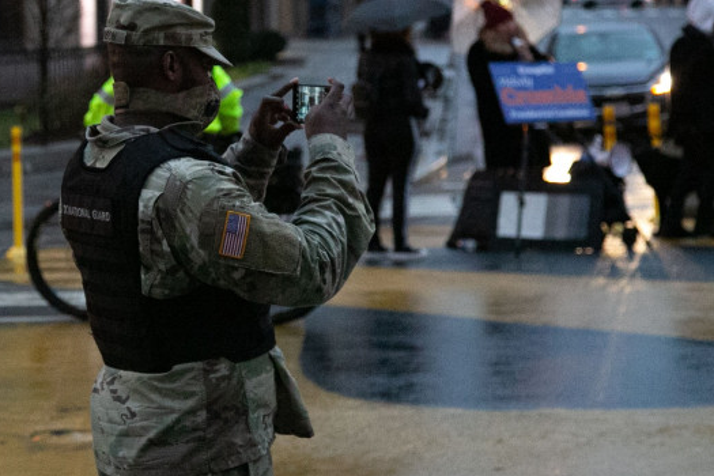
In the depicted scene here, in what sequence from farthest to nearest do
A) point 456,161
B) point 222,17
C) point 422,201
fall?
point 222,17, point 456,161, point 422,201

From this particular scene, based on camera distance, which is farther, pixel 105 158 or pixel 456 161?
pixel 456 161

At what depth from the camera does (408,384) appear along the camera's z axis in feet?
26.4

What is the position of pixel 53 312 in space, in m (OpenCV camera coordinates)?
(-2.01, 0.49, 10.23)

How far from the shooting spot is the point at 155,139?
319cm

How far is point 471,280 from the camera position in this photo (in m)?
11.3

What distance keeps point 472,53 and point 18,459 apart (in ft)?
23.3

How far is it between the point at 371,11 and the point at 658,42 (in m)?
12.7

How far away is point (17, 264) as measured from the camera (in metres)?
12.4

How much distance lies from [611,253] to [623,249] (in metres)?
0.21

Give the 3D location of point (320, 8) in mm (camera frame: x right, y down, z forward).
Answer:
(-1468, -9163, 61823)

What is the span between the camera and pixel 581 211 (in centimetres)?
1253

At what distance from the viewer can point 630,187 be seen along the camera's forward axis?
17678 mm

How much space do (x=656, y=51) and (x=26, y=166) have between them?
9.66 meters

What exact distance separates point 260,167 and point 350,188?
0.97 ft

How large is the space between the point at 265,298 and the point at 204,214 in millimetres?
216

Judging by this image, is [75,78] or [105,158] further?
[75,78]

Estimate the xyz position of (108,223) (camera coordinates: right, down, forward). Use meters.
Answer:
(-0.51, -0.03, 3.19)

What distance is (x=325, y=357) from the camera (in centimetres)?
879

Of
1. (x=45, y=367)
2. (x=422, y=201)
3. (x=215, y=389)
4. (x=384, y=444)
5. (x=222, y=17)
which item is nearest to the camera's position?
(x=215, y=389)

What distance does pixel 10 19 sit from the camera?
27.8 meters

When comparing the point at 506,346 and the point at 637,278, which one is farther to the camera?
the point at 637,278

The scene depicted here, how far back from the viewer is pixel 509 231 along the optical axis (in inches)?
496
